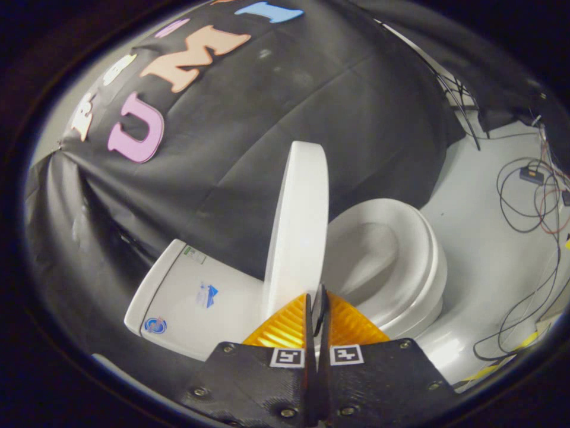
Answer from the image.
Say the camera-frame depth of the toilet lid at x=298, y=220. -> The z-distance from the camera to the toilet lid at x=298, y=220 is 135 mm.
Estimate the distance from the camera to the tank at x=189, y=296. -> From the lens, the tank at x=189, y=296 is about 374 mm away.
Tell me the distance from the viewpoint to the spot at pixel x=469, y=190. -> The distance between the lens and the spot at pixel x=469, y=190 is 413 mm.
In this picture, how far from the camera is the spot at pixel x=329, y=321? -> From where the picture was taken, the spot at pixel x=329, y=321 is about 94 mm away.
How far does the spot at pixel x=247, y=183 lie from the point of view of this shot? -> Seen from the camera, the spot at pixel x=247, y=183 lies at a depth of 601 mm.
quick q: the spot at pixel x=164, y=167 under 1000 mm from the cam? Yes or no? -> yes
